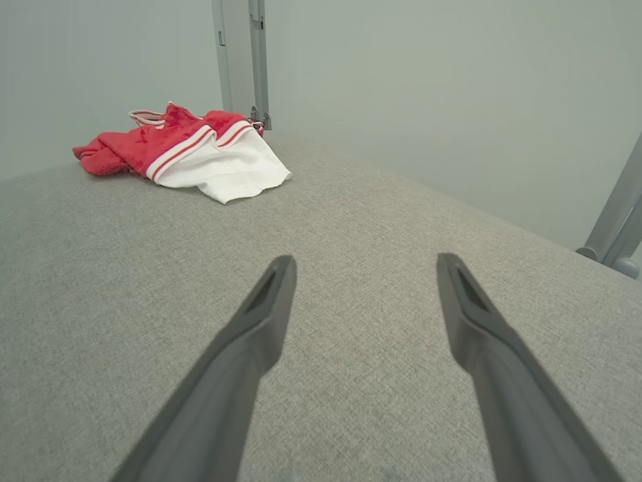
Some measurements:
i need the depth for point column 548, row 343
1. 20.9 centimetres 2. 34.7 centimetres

1

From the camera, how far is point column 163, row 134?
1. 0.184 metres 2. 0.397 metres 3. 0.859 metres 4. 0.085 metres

2

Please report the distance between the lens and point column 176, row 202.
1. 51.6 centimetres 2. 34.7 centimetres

2

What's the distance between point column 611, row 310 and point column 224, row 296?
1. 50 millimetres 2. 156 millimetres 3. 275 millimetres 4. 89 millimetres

3

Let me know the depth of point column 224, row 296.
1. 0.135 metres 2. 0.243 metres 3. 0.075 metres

2

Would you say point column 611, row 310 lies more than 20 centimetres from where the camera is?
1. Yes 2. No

1

